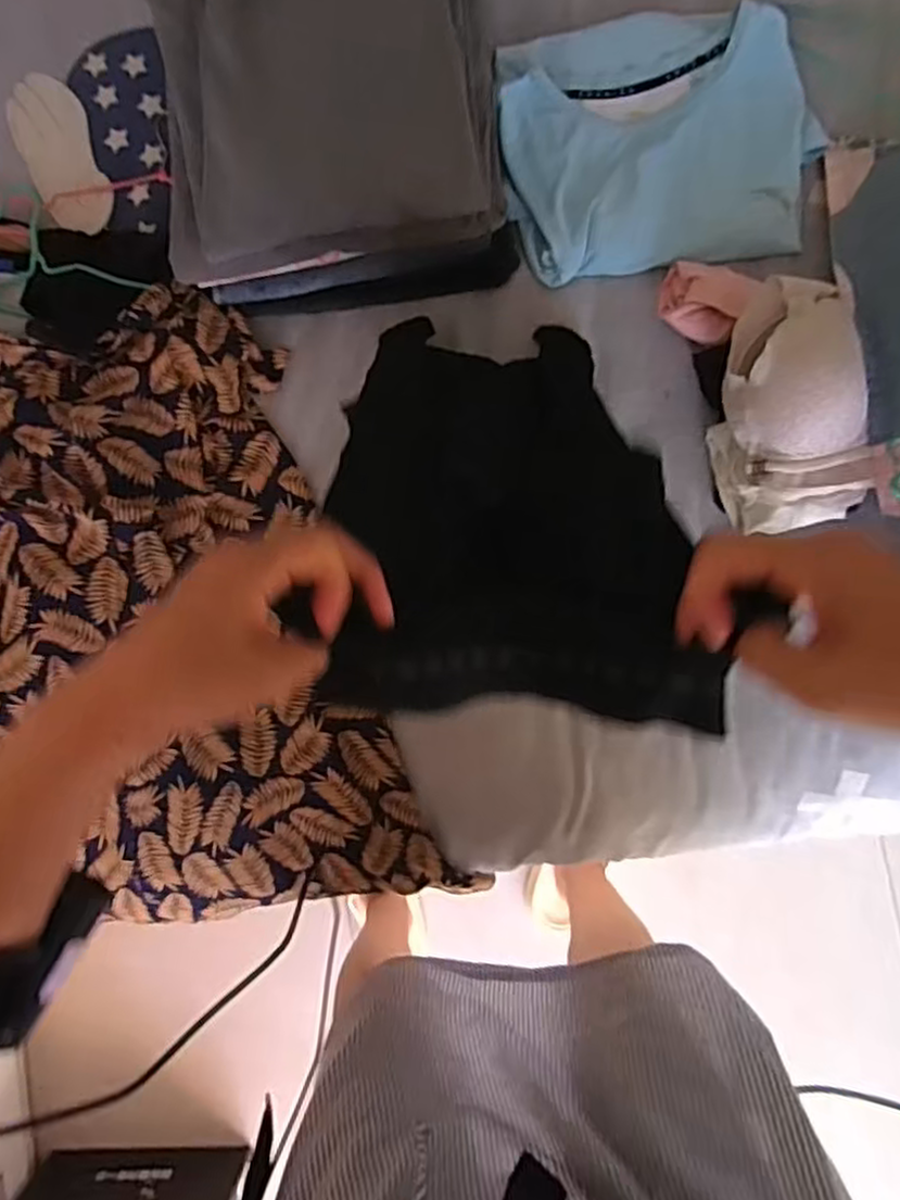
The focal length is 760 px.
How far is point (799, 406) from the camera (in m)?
0.602
